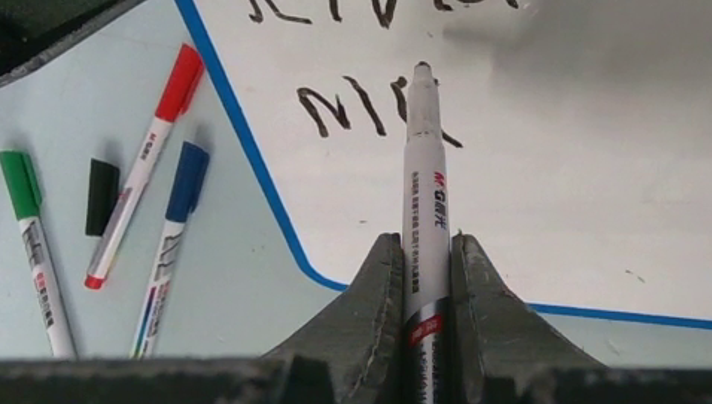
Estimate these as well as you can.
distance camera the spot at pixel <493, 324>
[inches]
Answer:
3.6 inches
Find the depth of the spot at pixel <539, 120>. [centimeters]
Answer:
19.7 centimeters
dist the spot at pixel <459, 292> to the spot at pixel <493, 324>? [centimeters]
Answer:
2.0 centimeters
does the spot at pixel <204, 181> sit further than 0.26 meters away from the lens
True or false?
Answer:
true
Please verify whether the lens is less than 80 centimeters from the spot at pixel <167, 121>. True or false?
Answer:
true
